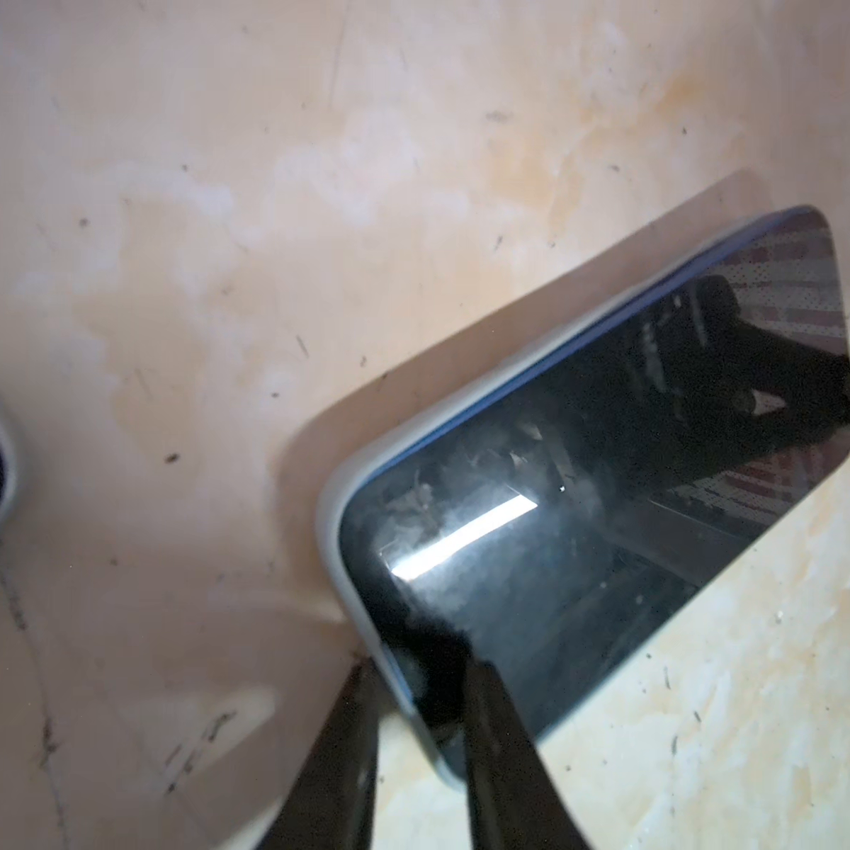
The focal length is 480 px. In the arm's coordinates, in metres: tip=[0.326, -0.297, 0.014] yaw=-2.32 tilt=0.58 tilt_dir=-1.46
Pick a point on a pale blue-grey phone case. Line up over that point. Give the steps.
Pale blue-grey phone case: pixel (356, 472)
Spot straight below the gripper: (417, 696)
Error right in the picture ≈ -0.013 m
Error up in the picture ≈ 0.043 m
Picture right, in the arm's axes = (cos(yaw), sin(yaw)) = (cos(-2.32), sin(-2.32)) = (-0.681, -0.732)
Picture up, in the arm's axes = (-sin(yaw), cos(yaw)) = (0.732, -0.681)
Move = error right · picture right + error up · picture up = -0.013 · (-0.681, -0.732) + 0.043 · (0.732, -0.681) = (0.040, -0.020) m
Goal = tip + move = (0.326, -0.297) + (0.040, -0.020) = (0.366, -0.317) m
Distance to move = √(0.040² + (-0.020)²) = 0.045 m
Already lined up (within 0.02 m)? 0.045 ≥ 0.02, so no
